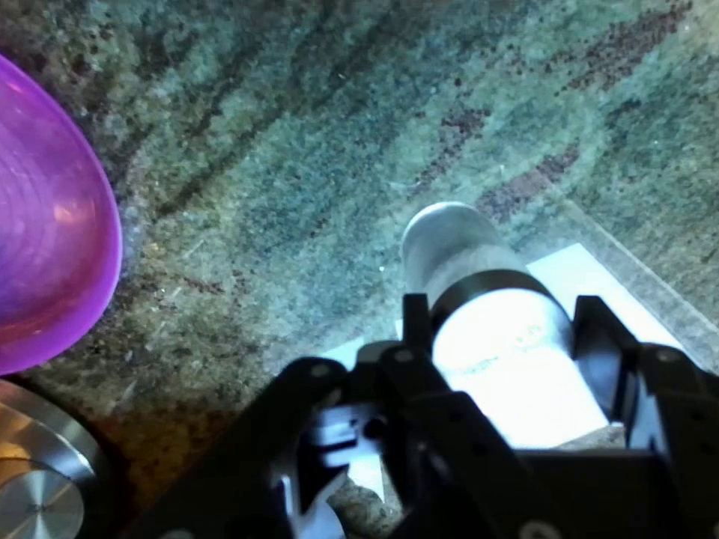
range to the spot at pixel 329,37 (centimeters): 26
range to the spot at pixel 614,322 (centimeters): 14
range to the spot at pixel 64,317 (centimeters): 30
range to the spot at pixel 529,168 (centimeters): 30
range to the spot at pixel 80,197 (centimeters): 28
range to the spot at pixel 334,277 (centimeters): 32
